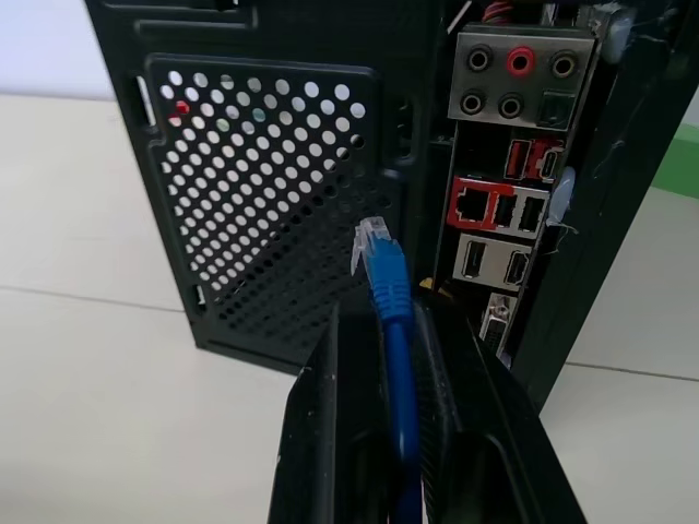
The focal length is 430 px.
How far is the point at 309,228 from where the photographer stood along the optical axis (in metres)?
0.184

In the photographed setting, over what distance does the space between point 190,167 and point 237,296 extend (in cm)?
7.2

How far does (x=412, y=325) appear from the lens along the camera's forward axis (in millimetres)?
75

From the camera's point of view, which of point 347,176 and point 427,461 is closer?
point 427,461

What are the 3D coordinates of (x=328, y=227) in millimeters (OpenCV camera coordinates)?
(-7, -15, 181)

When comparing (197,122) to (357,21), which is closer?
(357,21)

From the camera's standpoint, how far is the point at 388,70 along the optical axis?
5.34 inches

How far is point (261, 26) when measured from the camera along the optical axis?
0.138 meters

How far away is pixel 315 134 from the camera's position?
156 mm

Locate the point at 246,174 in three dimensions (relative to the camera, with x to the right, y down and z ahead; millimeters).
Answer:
(-40, -36, 177)

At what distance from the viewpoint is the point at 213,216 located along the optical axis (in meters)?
0.197

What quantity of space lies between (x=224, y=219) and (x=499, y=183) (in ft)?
0.387

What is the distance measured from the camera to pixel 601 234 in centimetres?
14.8

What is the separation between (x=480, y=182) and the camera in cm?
15.3

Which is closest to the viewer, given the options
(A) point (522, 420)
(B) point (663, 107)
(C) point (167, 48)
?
(A) point (522, 420)

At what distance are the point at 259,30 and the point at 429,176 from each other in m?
0.075

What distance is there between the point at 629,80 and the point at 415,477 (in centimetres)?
11.9

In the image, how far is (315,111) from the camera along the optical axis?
15.0 cm

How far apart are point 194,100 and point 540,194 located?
0.130 m

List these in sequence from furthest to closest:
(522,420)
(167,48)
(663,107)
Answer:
1. (167,48)
2. (663,107)
3. (522,420)

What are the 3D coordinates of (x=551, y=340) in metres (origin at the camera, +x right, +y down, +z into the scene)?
(0.089, 0.033, 0.184)

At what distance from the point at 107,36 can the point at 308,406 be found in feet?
0.525

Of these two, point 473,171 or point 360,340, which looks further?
point 473,171
